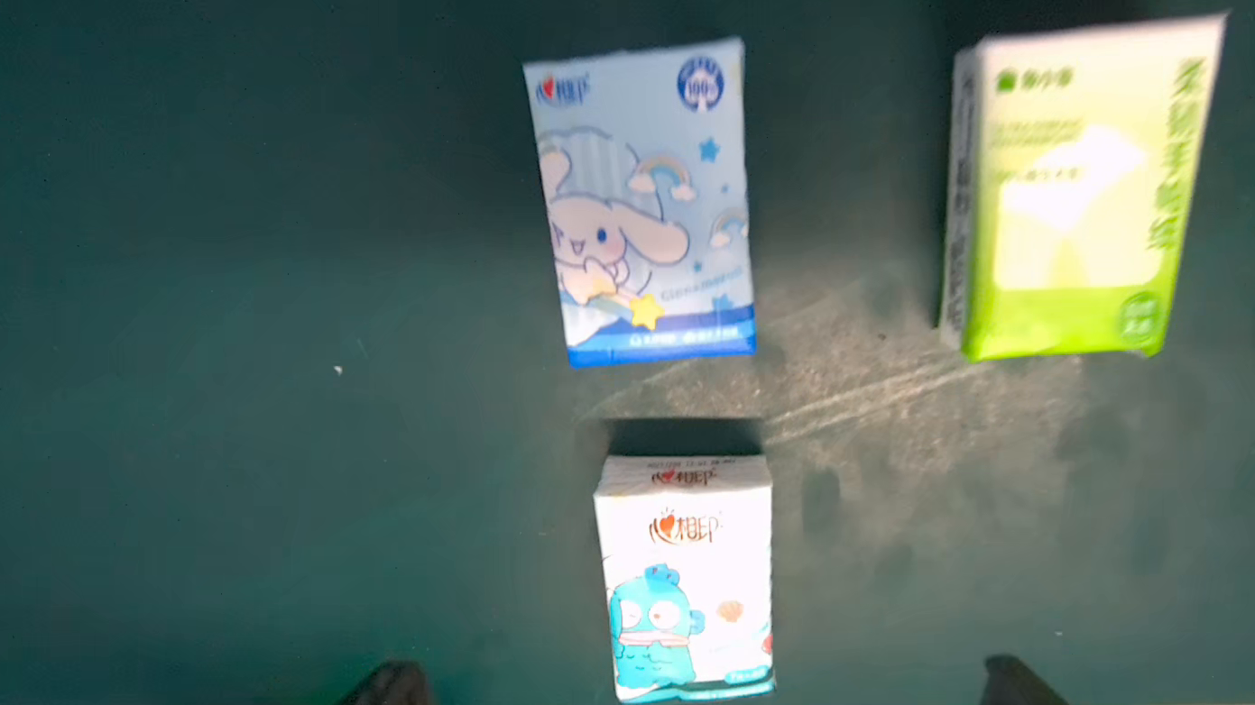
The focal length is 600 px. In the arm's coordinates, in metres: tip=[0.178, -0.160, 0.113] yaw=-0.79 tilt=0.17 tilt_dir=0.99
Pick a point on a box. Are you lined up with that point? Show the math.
Box: pixel (1079, 115)
Going straight down, the gripper lands at: (716, 384)
Offset right in the picture ≈ 0.085 m
Offset up in the picture ≈ 0.076 m
Picture right, in the arm's axes = (cos(yaw), sin(yaw)) = (cos(-0.79), sin(-0.79)) = (0.704, -0.710)
Picture up, in the arm's axes = (-sin(yaw), cos(yaw)) = (0.710, 0.704)
Move = offset right · picture right + offset up · picture up = 0.085 · (0.704, -0.710) + 0.076 · (0.710, 0.704) = (0.114, -0.007) m
New position = tip + move = (0.178, -0.160) + (0.114, -0.007) = (0.292, -0.167) m
Length of the move = √(0.114² + (-0.007)²) = 0.114 m
Lined up (within 0.02 m)? 0.114 ≥ 0.02, so no
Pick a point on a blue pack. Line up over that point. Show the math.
Blue pack: pixel (640, 119)
Going straight down, the gripper lands at: (716, 384)
Offset right in the picture ≈ -0.017 m
Offset up in the picture ≈ 0.076 m
Picture right, in the arm's axes = (cos(yaw), sin(yaw)) = (cos(-0.79), sin(-0.79)) = (0.704, -0.710)
Picture up, in the arm's axes = (-sin(yaw), cos(yaw)) = (0.710, 0.704)
Move = offset right · picture right + offset up · picture up = -0.017 · (0.704, -0.710) + 0.076 · (0.710, 0.704) = (0.042, 0.066) m
New position = tip + move = (0.178, -0.160) + (0.042, 0.066) = (0.220, -0.094) m
Length of the move = √(0.042² + 0.066²) = 0.078 m
Lined up to begin with (within 0.02 m)? 0.078 ≥ 0.02, so no
